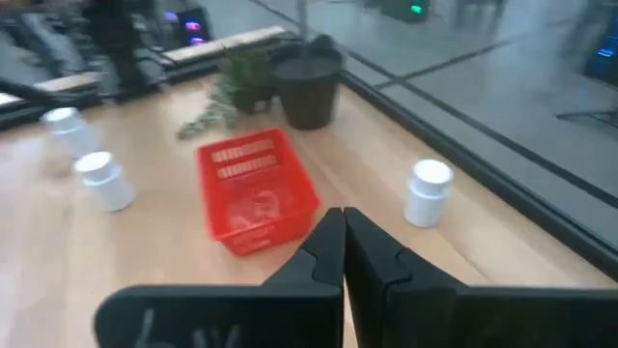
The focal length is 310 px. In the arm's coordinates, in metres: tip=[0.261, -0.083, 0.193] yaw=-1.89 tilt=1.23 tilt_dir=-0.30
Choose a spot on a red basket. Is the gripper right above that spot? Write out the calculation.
Red basket: at (261, 197)
Where the gripper would land: below the image
Error right in the image ~ -0.086 m
Error up in the image ~ 0.216 m
Image right, in the arm's axes = (cos(yaw), sin(yaw)) = (cos(-1.89), sin(-1.89)) = (-0.314, -0.949)
Image up, in the arm's axes = (-sin(yaw), cos(yaw)) = (0.949, -0.314)
Move = error right * image right + error up * image up = -0.086 * (-0.314, -0.949) + 0.216 * (0.949, -0.314) = (0.232, 0.014) m
Target = tip + move = (0.261, -0.083) + (0.232, 0.014) = (0.493, -0.069) m
Length of the move = sqrt(0.232**2 + 0.014**2) = 0.232 m
Lined up (within 0.02 m)? 0.232 >= 0.02, so no
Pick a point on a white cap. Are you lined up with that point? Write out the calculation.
White cap: at (432, 179)
Where the gripper would land: below the image
Error right in the image ~ 0.106 m
Error up in the image ~ 0.167 m
Image right, in the arm's axes = (cos(yaw), sin(yaw)) = (cos(-1.89), sin(-1.89)) = (-0.314, -0.949)
Image up, in the arm's axes = (-sin(yaw), cos(yaw)) = (0.949, -0.314)
Move = error right * image right + error up * image up = 0.106 * (-0.314, -0.949) + 0.167 * (0.949, -0.314) = (0.125, -0.153) m
Target = tip + move = (0.261, -0.083) + (0.125, -0.153) = (0.386, -0.236) m
Length of the move = sqrt(0.125**2 + (-0.153)**2) = 0.198 m
Lined up (within 0.02 m)? 0.198 >= 0.02, so no
